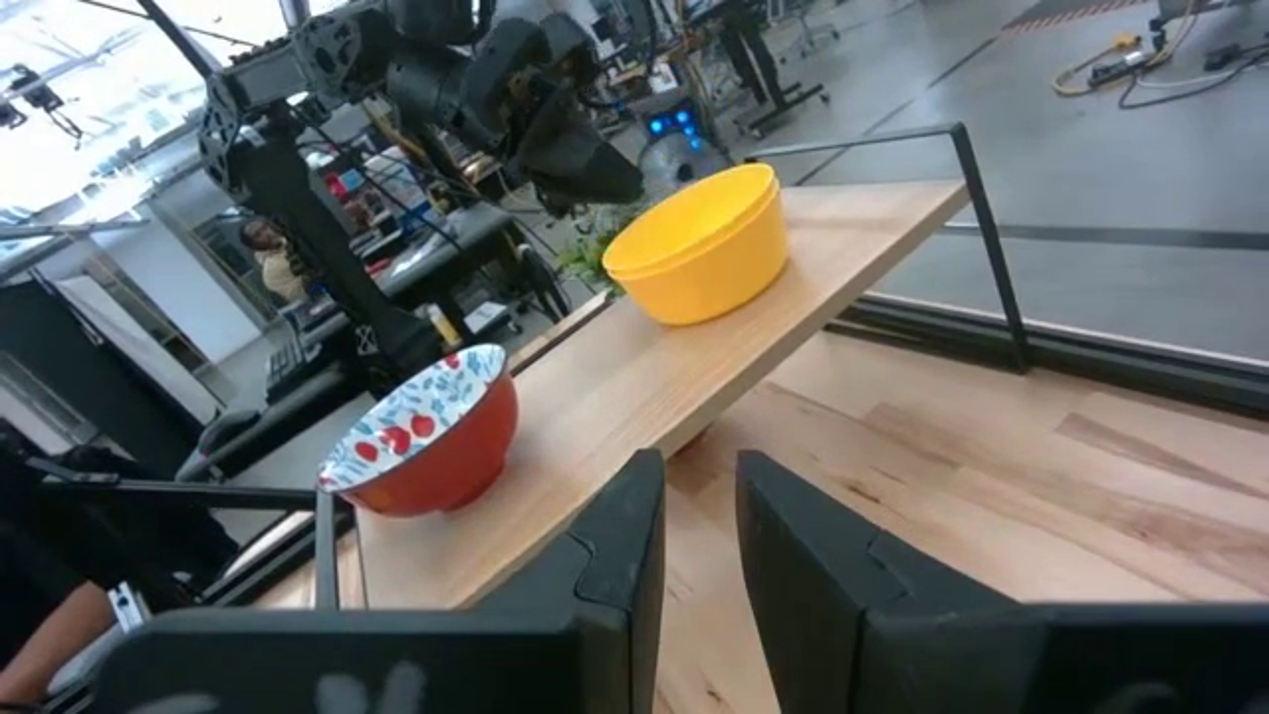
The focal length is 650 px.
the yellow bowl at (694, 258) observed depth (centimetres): 35.8
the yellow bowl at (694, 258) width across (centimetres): 10.3
